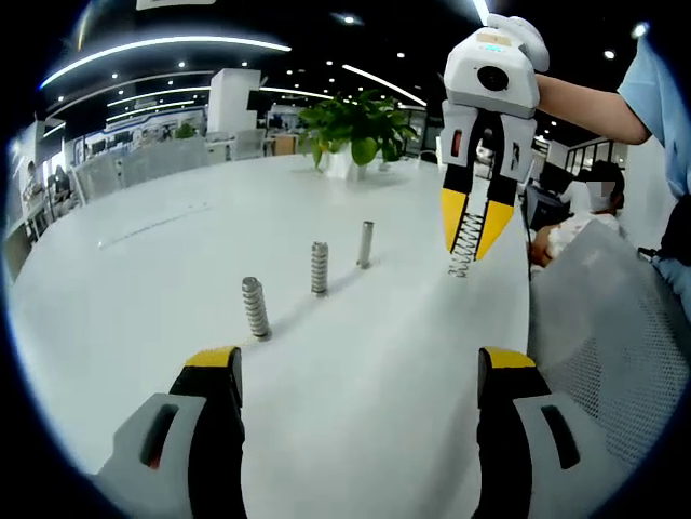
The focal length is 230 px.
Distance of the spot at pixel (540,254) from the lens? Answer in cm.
Somewhere near 73.0cm.
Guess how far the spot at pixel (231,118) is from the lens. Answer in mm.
About 3849mm.
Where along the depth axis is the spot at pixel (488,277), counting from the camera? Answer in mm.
298mm, roughly.
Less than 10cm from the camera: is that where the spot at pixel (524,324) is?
no
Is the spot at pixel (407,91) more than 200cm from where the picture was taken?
yes
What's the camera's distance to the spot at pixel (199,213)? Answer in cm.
Close to 38.5cm.
